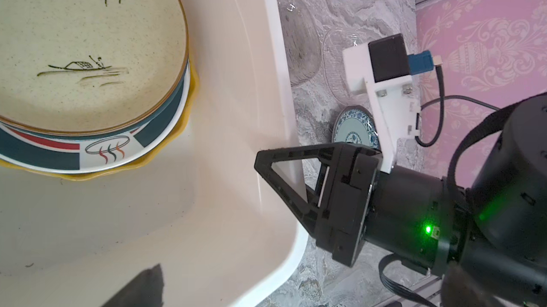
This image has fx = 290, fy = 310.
**Side of the white plastic bin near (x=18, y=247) with respect to the end effector: left or right?**
left

**What advance is still needed to bring the fingertips level with the white plastic bin? [m]**
0.119

**is the cream plate near (x=44, y=16) on the gripper's right side
Yes or no?**
no

**How far to go forward till I'm level with the cream plate near (x=44, y=16)? [m]**
0.182

